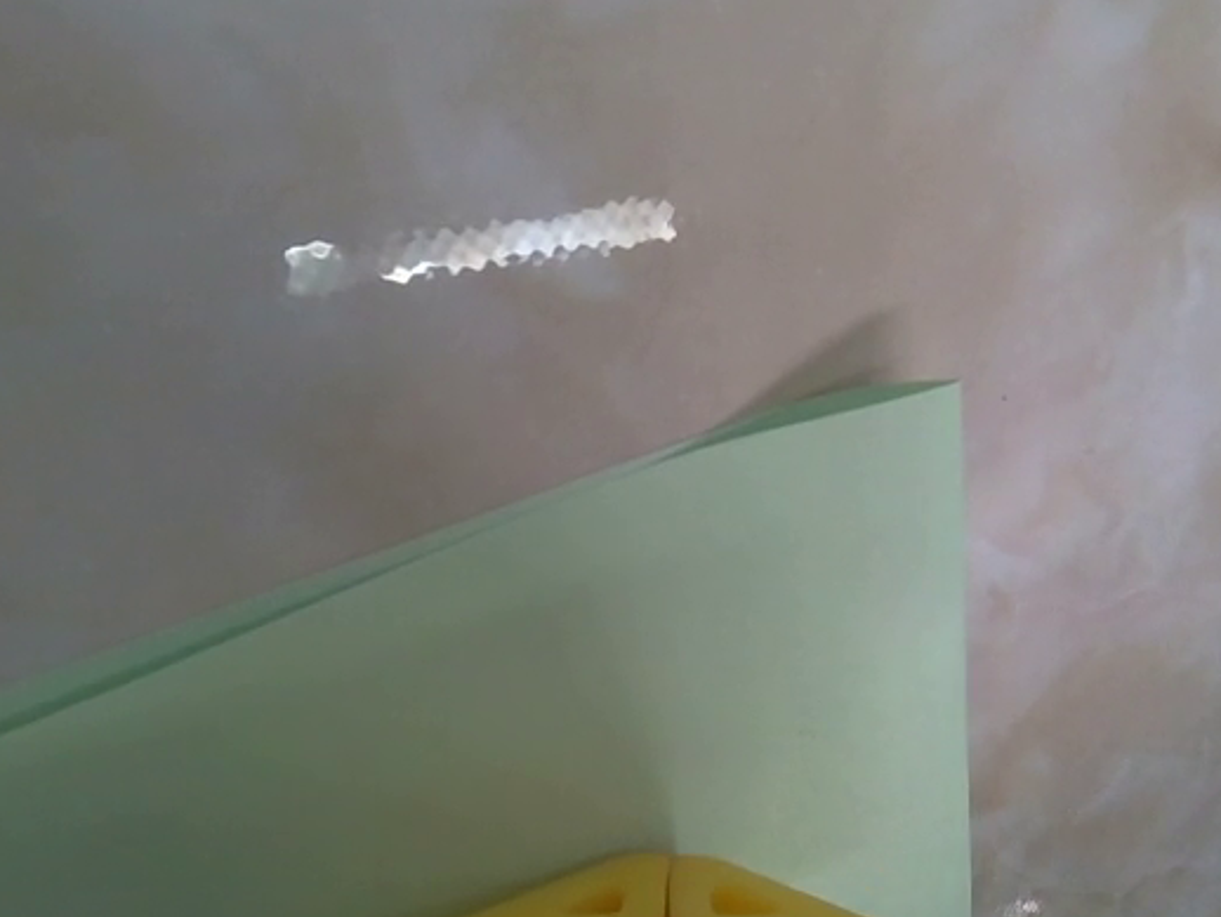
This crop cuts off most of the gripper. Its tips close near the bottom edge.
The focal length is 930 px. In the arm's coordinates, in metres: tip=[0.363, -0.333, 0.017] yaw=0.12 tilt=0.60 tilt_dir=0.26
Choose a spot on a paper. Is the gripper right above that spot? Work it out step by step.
Paper: at (694, 651)
Where the gripper would land: (663, 892)
Gap right in the picture ≈ 0.003 m
Gap up in the picture ≈ 0.027 m
Picture right, in the arm's axes = (cos(yaw), sin(yaw)) = (cos(0.12), sin(0.12)) = (0.993, 0.120)
Picture up, in the arm's axes = (-sin(yaw), cos(yaw)) = (-0.120, 0.993)
Move = gap right * picture right + gap up * picture up = 0.003 * (0.993, 0.120) + 0.027 * (-0.120, 0.993) = (0.000, 0.027) m
Target = tip + move = (0.363, -0.333) + (0.000, 0.027) = (0.363, -0.306) m
Distance to move = sqrt(0.000^2 + 0.027^2) = 0.027 m
Lined up (within 0.02 m)? 0.027 >= 0.02, so no
